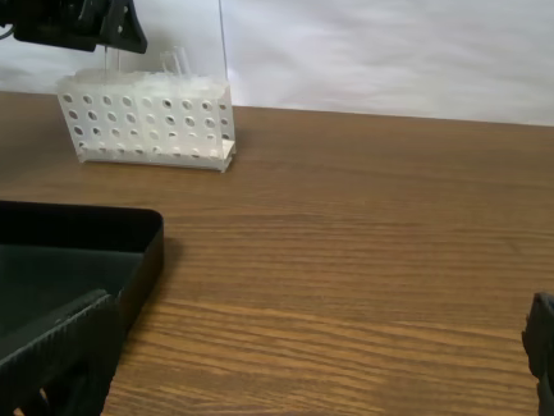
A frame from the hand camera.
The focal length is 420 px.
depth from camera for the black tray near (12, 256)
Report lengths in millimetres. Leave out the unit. 354
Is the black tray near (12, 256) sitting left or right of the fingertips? left
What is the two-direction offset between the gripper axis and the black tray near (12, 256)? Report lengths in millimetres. 268 left; 144 down
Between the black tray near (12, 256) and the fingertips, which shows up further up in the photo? the black tray near (12, 256)
